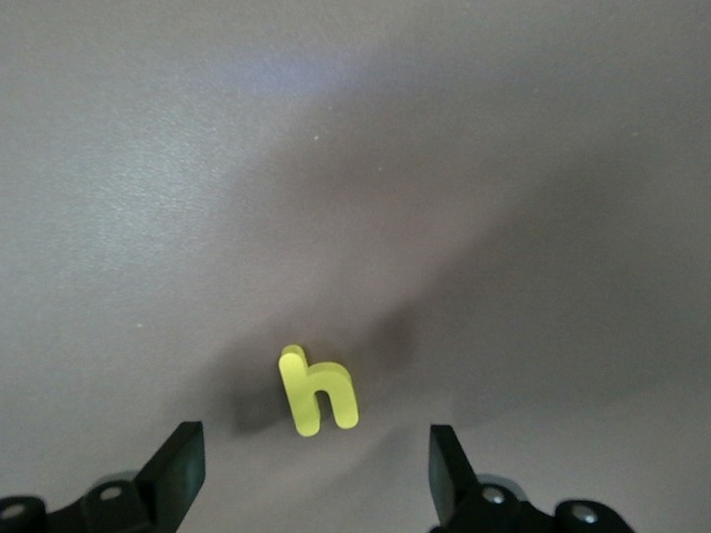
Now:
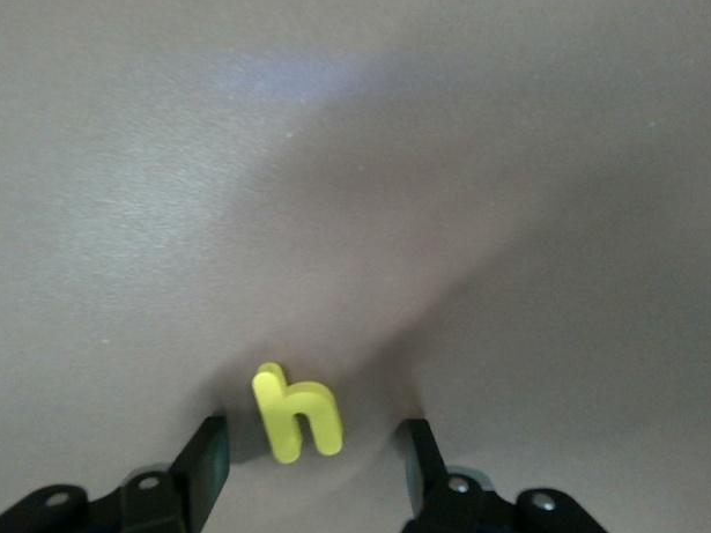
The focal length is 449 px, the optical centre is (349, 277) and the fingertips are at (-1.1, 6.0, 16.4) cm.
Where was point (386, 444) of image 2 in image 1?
[398, 416]
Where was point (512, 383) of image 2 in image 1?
[509, 362]
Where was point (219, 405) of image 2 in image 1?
[238, 379]
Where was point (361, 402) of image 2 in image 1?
[375, 378]
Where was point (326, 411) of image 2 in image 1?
[346, 389]
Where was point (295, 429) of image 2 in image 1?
[316, 405]
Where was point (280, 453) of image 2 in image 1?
[301, 427]
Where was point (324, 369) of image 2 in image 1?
[341, 349]
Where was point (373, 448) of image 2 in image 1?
[386, 420]
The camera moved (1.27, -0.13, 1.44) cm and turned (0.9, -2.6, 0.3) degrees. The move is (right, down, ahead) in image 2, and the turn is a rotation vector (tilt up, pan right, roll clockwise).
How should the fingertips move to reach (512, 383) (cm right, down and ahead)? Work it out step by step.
Same point in image 1: (509, 362)
Lens distortion: small
With the camera's turn undone = (509, 362) rotated by (-0.9, 2.6, -0.3) degrees = (533, 370)
Parallax in x = 533 - 512 = 21 px
Pixels from centre = 533 - 349 = 184 px
Depth = (focal length * move right - pixels from centre * move ahead) / parallax = (449 * 1.27 - 184 * 1.44) / 21 = (570.23 - 264.96) / 21 = 305.27 / 21 = 14.5 cm
Right of the camera = (x - centre x) * depth / focal length = (512 - 349) * 14.5 / 449 = 5.3 cm
Down from the camera = (y - centre y) * depth / focal length = (383 - 277) * 14.5 / 449 = 3.4 cm
From the fingertips = (right, down, depth) - fingertips = (5.3, 3.4, 14.5) - (-1.1, 6.0, 16.4) = (6.4, -2.6, -1.9) cm
Between the fingers? no
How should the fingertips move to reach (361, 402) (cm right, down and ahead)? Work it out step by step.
Same point in image 1: (375, 378)
Lens distortion: small
With the camera's turn undone = (375, 378) rotated by (-0.9, 2.6, -0.3) degrees = (396, 386)
Parallax in x = 396 - 361 = 35 px
Pixels from centre = 396 - 349 = 47 px
Depth = (focal length * move right - pixels from centre * move ahead) / parallax = (449 * 1.27 - 47 * 1.44) / 35 = (570.23 - 67.68) / 35 = 502.55 / 35 = 14.4 cm
Right of the camera = (x - centre x) * depth / focal length = (361 - 349) * 14.4 / 449 = 0.4 cm
Down from the camera = (y - centre y) * depth / focal length = (402 - 277) * 14.4 / 449 = 4.0 cm
From the fingertips = (right, down, depth) - fingertips = (0.4, 4.0, 14.4) - (-1.1, 6.0, 16.4) = (1.5, -2.0, -2.0) cm
Between the fingers? no
